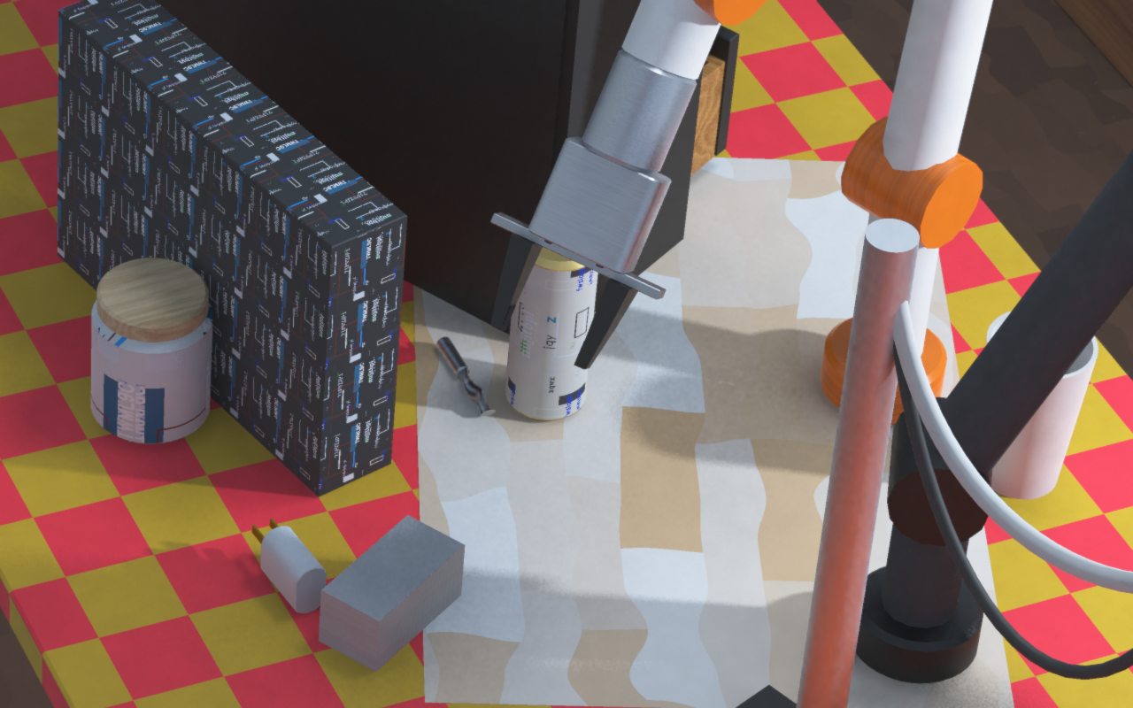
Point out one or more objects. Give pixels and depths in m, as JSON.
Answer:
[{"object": "block", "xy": [391, 593], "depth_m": 2.850}, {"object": "plug", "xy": [291, 567], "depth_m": 2.876}]

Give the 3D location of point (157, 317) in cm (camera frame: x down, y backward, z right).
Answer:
(-2.3, -294.7, -25.9)

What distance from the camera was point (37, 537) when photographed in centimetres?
293.0

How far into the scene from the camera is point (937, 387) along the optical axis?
10.088 ft

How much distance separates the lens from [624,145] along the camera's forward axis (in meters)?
2.70

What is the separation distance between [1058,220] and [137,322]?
6.103ft

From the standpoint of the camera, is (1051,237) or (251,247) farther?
(1051,237)

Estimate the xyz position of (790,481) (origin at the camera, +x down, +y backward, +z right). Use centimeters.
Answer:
(8.3, -302.4, 14.6)

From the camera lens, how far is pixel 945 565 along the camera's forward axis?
2.84 meters

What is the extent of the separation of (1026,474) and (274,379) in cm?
48.9

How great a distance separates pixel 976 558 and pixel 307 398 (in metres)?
0.44

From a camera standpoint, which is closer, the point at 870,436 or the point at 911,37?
the point at 870,436

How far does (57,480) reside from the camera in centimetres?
297.3

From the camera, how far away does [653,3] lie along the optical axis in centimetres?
269.3

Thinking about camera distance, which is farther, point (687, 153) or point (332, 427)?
point (687, 153)

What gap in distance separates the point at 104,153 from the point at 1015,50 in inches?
78.00

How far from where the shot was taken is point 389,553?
9.442ft

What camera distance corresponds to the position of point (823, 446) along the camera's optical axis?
10.018 ft
